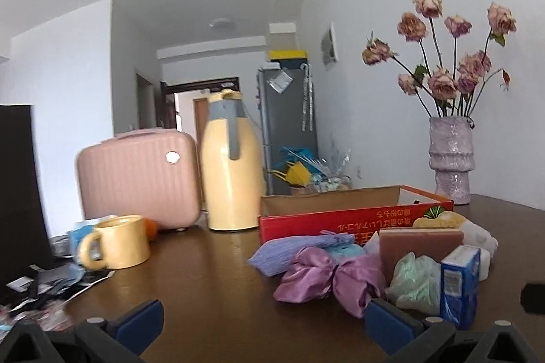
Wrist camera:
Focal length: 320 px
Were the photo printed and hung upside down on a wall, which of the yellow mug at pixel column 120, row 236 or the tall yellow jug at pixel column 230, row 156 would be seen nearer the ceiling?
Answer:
The yellow mug.
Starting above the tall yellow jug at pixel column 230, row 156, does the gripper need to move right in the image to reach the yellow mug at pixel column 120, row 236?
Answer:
No.
